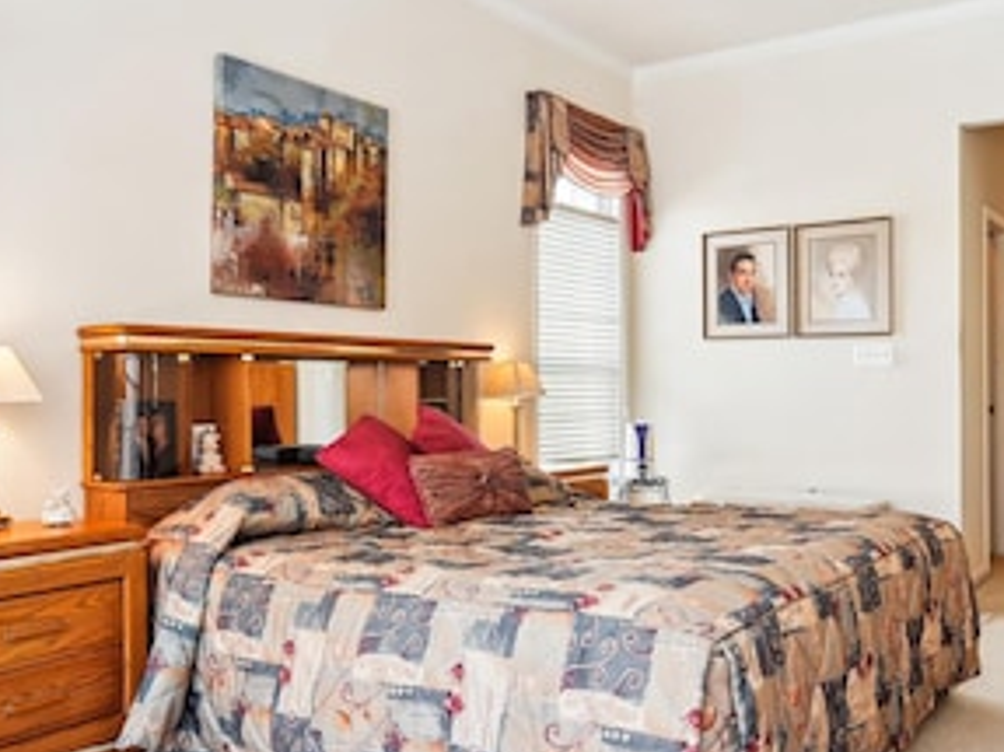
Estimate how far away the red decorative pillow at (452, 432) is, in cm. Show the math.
Endpoints: (411, 439), (481, 440)
True size ≈ 28.2 cm
Size in the image = √((481 − 411)² + (440 − 439)²) = 70 px
Focal length ≈ 1030 px
Depth = focal length × true size / size in the image = 1030 × 28.2 / 70 = 414.9 cm
